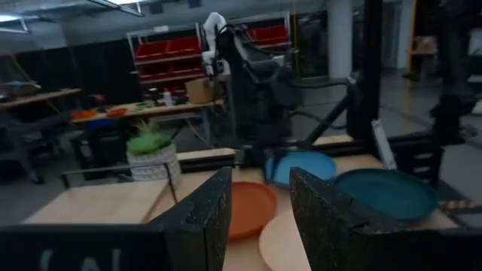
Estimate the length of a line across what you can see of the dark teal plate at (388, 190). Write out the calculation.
Physical size ≈ 18.8 cm
Opposite edges: (350, 170), (432, 212)
Size in pixels = √((432 − 350)² + (212 − 170)²) = 92 px
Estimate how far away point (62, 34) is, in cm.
391.0
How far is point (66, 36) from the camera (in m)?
3.915
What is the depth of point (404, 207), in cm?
49.0
